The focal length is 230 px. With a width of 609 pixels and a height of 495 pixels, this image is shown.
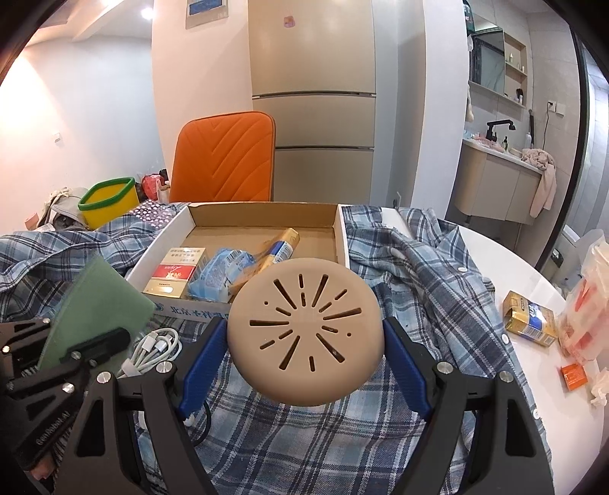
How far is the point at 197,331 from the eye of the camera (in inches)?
8.12

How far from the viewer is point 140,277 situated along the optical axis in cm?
22.8

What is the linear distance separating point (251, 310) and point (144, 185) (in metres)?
3.048

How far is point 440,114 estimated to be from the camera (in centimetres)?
80.9

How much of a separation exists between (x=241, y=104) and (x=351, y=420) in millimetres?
1607

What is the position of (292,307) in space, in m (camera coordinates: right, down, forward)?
(-0.006, 0.025, 0.114)

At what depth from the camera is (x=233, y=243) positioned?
320mm

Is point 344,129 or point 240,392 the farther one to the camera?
point 344,129

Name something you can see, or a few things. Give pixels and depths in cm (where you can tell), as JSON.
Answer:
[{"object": "cardboard tray", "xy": [341, 232], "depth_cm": 27.1}, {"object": "yellow bin", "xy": [108, 206], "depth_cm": 31.6}, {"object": "red-and-white box", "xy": [176, 273], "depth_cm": 23.8}, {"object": "rumpled plaid shirt", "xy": [418, 289], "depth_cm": 22.8}, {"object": "coiled white cable", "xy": [155, 353]}, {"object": "tabletop", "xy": [476, 243], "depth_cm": 31.9}]

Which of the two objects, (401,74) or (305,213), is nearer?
(305,213)

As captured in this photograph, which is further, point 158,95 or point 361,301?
point 158,95

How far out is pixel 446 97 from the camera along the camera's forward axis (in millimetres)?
748

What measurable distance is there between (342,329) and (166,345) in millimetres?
176

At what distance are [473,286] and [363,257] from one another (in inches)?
5.69

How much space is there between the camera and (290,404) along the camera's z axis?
9.0 cm

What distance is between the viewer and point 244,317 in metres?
0.108

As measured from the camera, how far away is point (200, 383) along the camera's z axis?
75mm

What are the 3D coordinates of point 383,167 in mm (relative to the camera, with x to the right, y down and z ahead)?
(539, -605, 1444)
